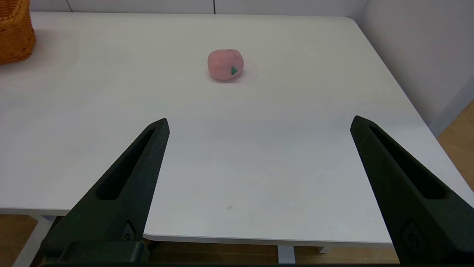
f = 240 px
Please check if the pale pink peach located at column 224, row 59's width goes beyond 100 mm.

no

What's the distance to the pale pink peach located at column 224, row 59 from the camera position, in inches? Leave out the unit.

15.7

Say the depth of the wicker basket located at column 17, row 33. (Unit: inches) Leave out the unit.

17.2

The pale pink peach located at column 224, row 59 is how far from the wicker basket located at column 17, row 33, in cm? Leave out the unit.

38.7

